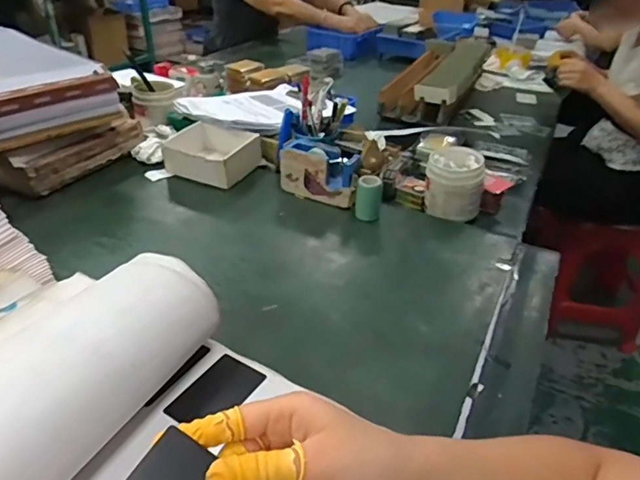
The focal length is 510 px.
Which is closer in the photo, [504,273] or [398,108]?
[504,273]

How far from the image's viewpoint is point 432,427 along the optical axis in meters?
0.51

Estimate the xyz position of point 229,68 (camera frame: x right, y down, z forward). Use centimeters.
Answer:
(-22.2, -42.1, 124.3)

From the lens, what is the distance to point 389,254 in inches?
29.22

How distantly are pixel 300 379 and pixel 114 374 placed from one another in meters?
0.20

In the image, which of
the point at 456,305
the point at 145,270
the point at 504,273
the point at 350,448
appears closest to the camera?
the point at 350,448

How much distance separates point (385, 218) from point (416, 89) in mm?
471

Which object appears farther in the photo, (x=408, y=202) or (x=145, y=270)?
(x=408, y=202)

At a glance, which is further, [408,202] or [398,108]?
[398,108]

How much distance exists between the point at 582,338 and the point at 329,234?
1.25 m

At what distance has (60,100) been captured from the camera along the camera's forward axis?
82.3cm

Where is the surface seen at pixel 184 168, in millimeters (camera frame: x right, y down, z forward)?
(-239, -126, 897)

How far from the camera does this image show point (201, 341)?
470mm

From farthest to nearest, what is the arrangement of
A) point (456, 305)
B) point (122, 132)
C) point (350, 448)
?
point (122, 132) > point (456, 305) > point (350, 448)

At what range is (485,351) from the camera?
1.950 feet

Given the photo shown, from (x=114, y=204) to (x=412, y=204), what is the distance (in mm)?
503

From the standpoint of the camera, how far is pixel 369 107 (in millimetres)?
1490

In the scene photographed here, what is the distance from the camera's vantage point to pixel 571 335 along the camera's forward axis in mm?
1651

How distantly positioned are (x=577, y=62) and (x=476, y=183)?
60.9 centimetres

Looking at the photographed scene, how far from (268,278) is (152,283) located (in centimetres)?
24.0

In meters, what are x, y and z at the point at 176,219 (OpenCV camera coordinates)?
(-0.224, -0.032, 0.795)

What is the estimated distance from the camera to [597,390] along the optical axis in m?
1.50

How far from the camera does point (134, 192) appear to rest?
0.86 meters
